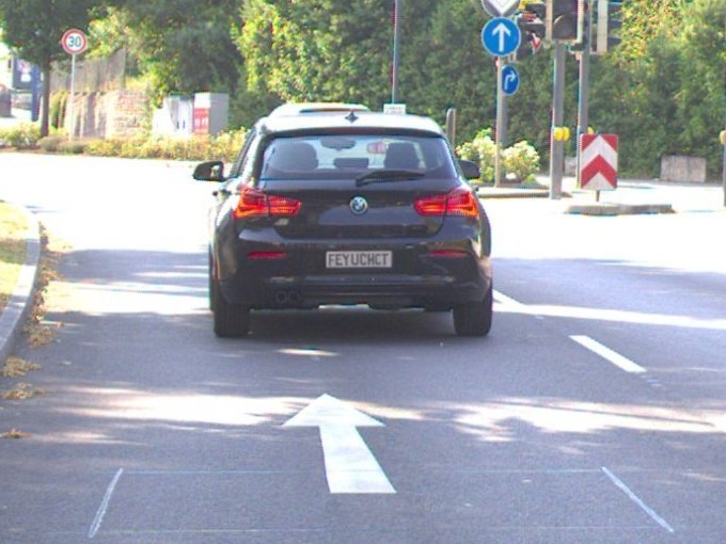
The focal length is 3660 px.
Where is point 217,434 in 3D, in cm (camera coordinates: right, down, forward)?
(-67, 74, 1687)

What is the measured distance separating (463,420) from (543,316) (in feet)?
26.4

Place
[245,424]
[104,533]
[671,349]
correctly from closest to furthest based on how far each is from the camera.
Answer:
[104,533] → [245,424] → [671,349]

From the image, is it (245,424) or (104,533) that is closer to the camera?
(104,533)

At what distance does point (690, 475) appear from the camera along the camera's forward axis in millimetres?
15102

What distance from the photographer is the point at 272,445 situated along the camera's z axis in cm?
1625

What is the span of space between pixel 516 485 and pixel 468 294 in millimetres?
7776

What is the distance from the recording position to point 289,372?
66.7 feet

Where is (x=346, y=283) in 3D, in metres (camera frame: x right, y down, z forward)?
(-0.10, 0.07, 22.32)

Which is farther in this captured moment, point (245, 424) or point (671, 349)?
point (671, 349)

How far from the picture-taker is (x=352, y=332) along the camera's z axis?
78.5ft

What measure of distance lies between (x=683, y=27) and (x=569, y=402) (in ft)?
192

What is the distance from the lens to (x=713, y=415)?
1795 centimetres

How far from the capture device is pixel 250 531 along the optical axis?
12991mm

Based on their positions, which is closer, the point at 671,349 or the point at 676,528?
the point at 676,528

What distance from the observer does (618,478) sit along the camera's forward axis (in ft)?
48.6

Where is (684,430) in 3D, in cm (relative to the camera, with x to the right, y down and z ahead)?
(149, 73, 1699)

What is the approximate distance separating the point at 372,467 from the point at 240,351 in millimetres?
6826

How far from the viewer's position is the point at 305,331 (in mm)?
23934

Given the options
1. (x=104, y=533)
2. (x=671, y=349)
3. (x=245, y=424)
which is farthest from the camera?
(x=671, y=349)

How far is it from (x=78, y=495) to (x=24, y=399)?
4.54 metres

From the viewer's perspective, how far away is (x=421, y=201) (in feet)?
74.2

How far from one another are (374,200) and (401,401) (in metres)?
4.03
